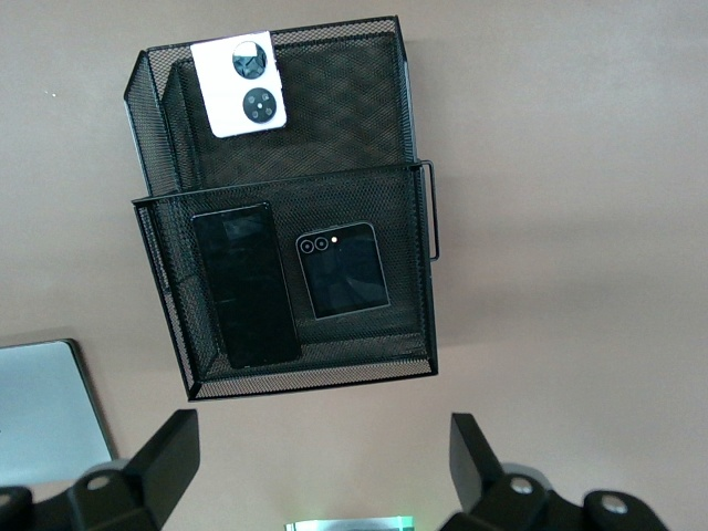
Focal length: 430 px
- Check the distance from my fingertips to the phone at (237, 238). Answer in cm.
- 26 centimetres
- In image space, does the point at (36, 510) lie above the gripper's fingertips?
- no
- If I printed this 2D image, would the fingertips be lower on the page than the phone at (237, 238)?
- yes
